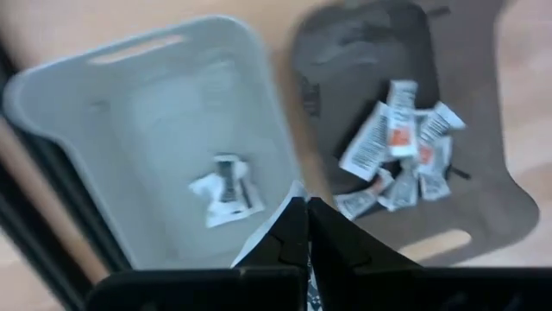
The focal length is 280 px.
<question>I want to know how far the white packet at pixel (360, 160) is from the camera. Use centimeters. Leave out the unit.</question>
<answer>23.9</answer>
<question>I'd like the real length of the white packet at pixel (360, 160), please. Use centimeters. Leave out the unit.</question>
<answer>5.4</answer>
